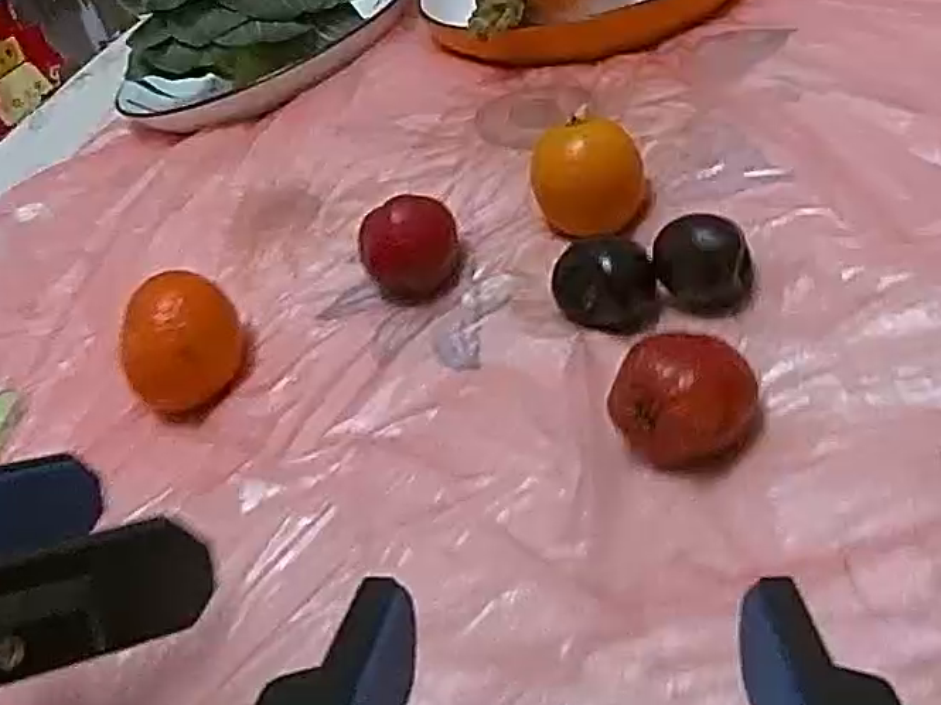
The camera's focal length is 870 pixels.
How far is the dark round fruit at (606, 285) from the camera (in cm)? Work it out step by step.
Real span ~ 2.9 cm
Edges: (552, 285), (655, 285)
Span in pixels = 655 - 552 = 103 px
Depth = focal length * real span / span in pixels = 870 * 2.9 / 103 = 24.5 cm
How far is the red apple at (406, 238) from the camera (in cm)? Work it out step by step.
Real span ~ 3.2 cm
Edges: (381, 204), (442, 286)
Span in pixels = sqrt((442 - 381)**2 + (286 - 204)**2) = 102 px
Depth = focal length * real span / span in pixels = 870 * 3.2 / 102 = 27.3 cm
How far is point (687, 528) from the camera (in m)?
0.184
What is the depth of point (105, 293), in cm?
30.4
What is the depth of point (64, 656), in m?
0.101
